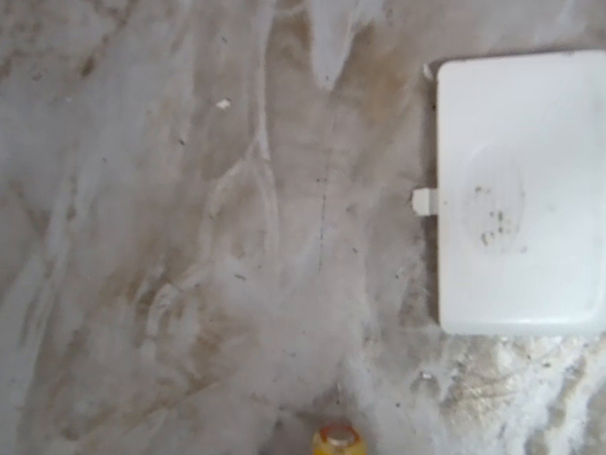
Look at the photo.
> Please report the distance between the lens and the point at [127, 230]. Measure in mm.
95 mm
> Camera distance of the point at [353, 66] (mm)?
91 mm
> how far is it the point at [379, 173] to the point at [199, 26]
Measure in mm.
44 mm
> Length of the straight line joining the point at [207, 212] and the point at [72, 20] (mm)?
44 mm
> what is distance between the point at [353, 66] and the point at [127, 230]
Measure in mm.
55 mm
